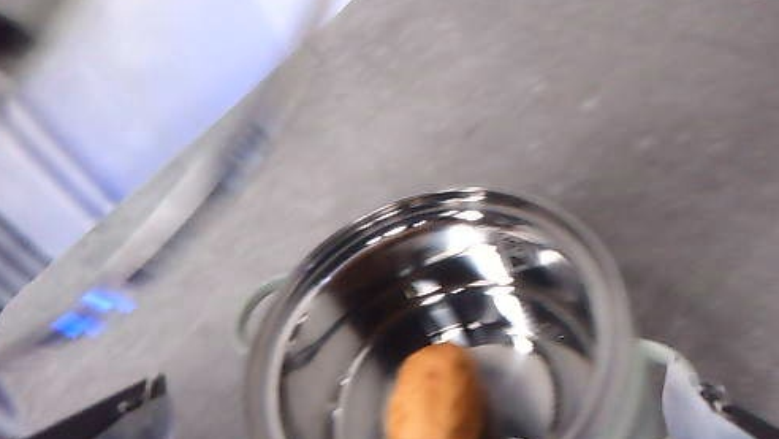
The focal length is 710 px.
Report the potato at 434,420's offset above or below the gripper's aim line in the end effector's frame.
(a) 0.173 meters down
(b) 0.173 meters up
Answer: a
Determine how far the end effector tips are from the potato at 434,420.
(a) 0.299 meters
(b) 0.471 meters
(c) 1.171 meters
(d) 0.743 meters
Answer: a
